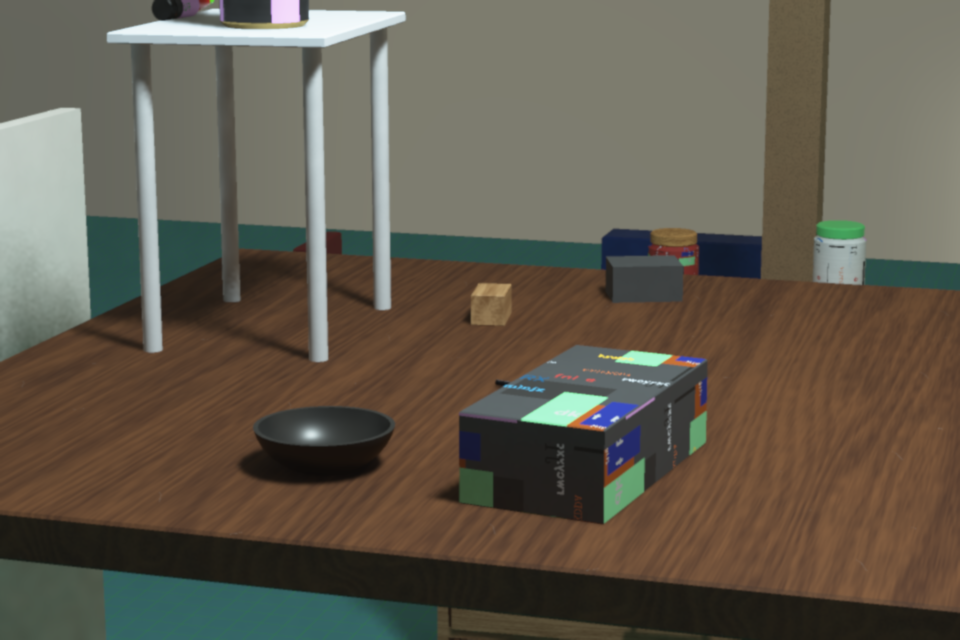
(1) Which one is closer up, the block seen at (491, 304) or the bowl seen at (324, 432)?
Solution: The bowl is closer.
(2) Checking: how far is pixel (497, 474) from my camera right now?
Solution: I'd estimate 1.15 metres.
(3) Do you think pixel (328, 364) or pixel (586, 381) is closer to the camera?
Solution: The nearer one is pixel (586, 381).
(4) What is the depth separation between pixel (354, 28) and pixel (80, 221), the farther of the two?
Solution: Roughly 0.46 metres.
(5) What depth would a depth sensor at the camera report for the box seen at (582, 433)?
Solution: It's about 1.13 metres away.
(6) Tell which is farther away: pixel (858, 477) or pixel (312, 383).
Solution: pixel (312, 383)
